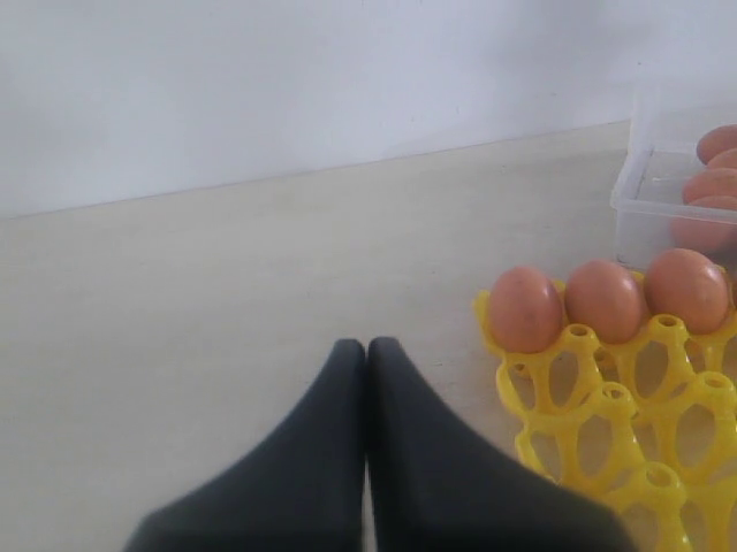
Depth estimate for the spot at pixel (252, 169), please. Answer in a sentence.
The camera is 67.7 cm from the spot at pixel (252, 169).
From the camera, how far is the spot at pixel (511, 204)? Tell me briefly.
55.8 cm.
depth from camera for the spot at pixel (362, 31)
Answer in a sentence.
It's roughly 60.6 cm from the lens.
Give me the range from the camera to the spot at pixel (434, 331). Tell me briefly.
Roughly 41.1 cm from the viewpoint.
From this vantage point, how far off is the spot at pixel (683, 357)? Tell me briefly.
32.1 cm from the camera.
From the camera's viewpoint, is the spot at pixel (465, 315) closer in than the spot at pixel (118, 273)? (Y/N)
Y.
